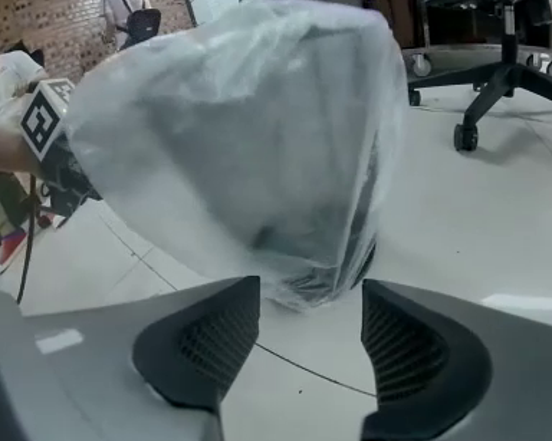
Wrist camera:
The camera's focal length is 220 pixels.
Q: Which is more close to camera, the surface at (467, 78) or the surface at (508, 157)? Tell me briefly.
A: I'd say the surface at (508, 157).
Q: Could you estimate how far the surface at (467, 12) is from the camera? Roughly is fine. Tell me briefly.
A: About 65 cm.
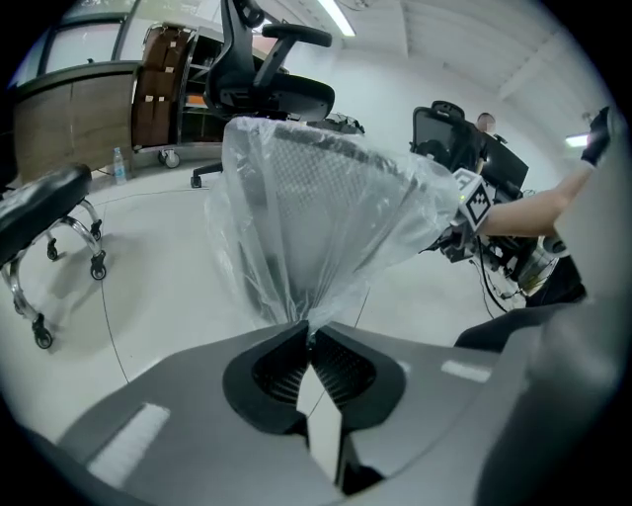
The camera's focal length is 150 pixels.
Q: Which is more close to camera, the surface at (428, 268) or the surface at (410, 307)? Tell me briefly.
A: I'd say the surface at (410, 307).
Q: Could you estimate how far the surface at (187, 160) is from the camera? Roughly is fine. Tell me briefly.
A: About 106 cm.
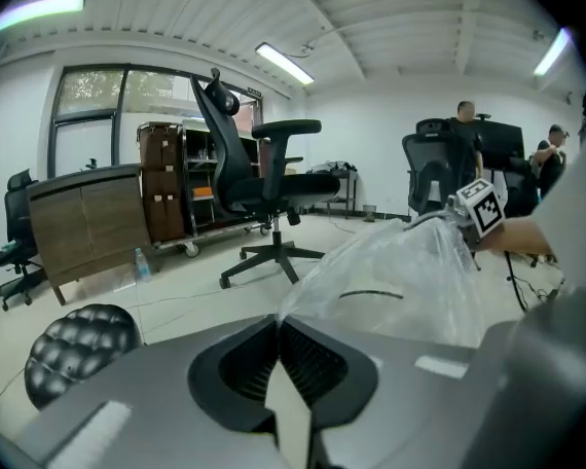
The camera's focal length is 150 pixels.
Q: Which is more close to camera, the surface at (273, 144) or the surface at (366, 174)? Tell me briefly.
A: I'd say the surface at (273, 144).
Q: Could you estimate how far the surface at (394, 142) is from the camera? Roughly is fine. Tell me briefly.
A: About 224 cm.
